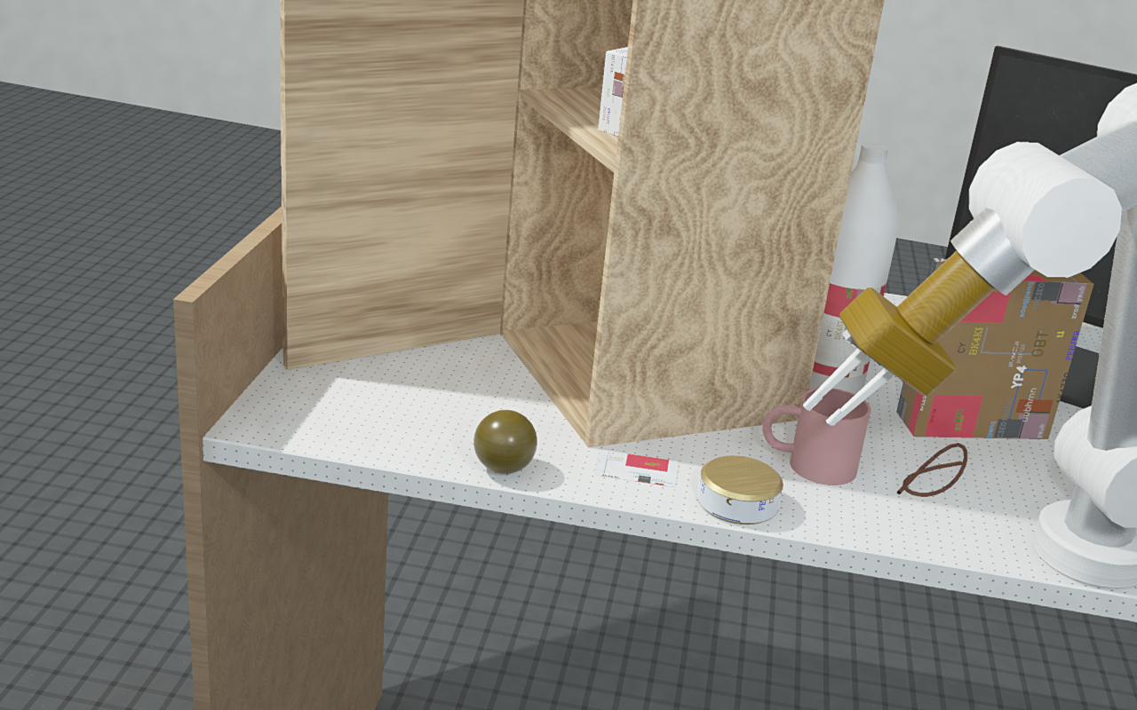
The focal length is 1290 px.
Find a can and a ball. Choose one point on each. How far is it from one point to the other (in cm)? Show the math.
Can: at (740, 490), depth: about 128.7 cm
Ball: at (505, 441), depth: about 130.2 cm
Difference across the image: about 24.0 cm
Depth difference = 130.2 - 128.7 = 1.5 cm
Distance = sqrt(difference across the image^2 + depth difference^2) = sqrt(24.0^2 + 1.5^2) = 24.0 cm
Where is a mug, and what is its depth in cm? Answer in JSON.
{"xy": [822, 441], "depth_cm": 136.0}
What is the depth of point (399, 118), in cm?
143.6
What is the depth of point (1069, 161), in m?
1.05
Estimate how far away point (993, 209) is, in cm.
106.2
